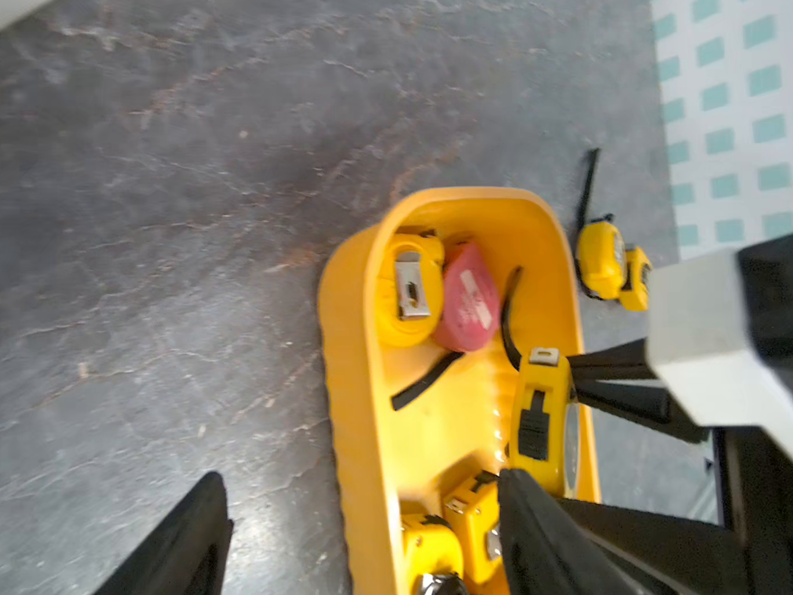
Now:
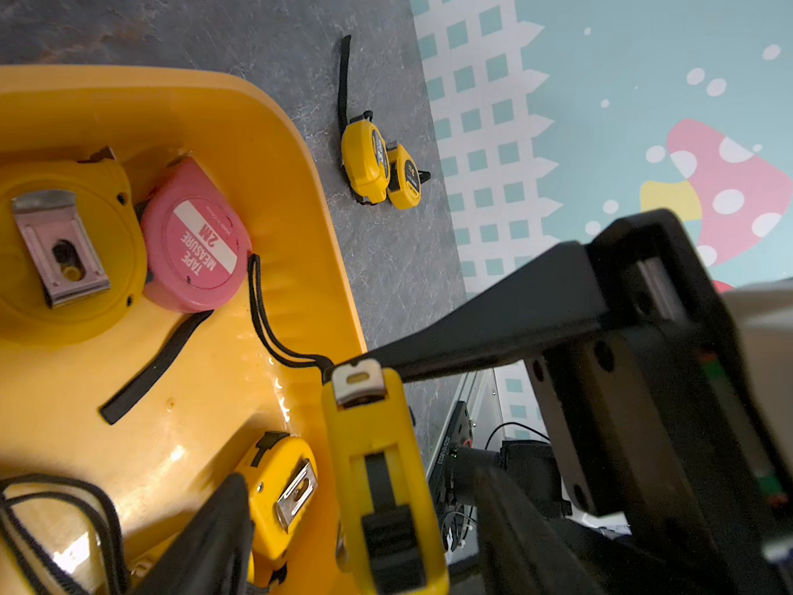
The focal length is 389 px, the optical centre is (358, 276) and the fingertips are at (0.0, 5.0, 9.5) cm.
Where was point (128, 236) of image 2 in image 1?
[438, 287]
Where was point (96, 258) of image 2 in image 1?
[424, 296]
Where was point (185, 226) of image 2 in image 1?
[464, 287]
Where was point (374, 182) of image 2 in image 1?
[609, 279]
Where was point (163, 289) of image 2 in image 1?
[444, 328]
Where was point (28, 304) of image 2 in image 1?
[391, 314]
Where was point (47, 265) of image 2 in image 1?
[404, 295]
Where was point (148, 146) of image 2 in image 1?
[455, 231]
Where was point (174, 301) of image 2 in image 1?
[448, 338]
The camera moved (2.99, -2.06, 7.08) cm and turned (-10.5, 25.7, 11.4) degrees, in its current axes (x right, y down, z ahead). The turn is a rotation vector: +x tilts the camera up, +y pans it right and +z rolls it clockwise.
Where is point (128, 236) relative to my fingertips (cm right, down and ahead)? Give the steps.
Same point in image 1: (438, 287)
Lens distortion: small
Without the rotation = (438, 287) rotated by (10.5, -25.7, -11.4) degrees = (254, 216)
Parallax in x = 254 - 128 = 126 px
Pixels from centre = 254 - 358 = -104 px
Depth = (focal length · move right - pixels from centre · move ahead) / parallax = (389 · 2.99 - (-104) · 7.08) / 126 = (1163.11 - (-736.32)) / 126 = 1899.43 / 126 = 15.1 cm
Right of the camera = (x - centre x) · depth / focal length = (128 - 358) · 15.1 / 389 = -8.9 cm
Down from the camera = (y - centre y) · depth / focal length = (236 - 276) · 15.1 / 389 = -1.6 cm
Offset = (right, down, depth) - fingertips = (-8.9, -1.6, 15.1) - (0.0, 5.0, 9.5) = (-8.9, -6.6, 5.6) cm
Between the fingers? no
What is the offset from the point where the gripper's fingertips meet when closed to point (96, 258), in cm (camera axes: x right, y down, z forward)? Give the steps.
Same point in image 1: (424, 296)
Lens distortion: small
Without the rotation = (424, 296) rotated by (10.5, -25.7, -11.4) degrees = (242, 227)
Parallax in x = 242 - 96 = 146 px
Pixels from centre = 242 - 358 = -116 px
Depth = (focal length · move right - pixels from centre · move ahead) / parallax = (389 · 2.99 - (-116) · 7.08) / 146 = (1163.11 - (-821.28)) / 146 = 1984.39 / 146 = 13.6 cm
Right of the camera = (x - centre x) · depth / focal length = (96 - 358) · 13.6 / 389 = -9.2 cm
Down from the camera = (y - centre y) · depth / focal length = (258 - 276) · 13.6 / 389 = -0.6 cm
Offset = (right, down, depth) - fingertips = (-9.2, -0.6, 13.6) - (0.0, 5.0, 9.5) = (-9.2, -5.6, 4.1) cm
Between the fingers? no
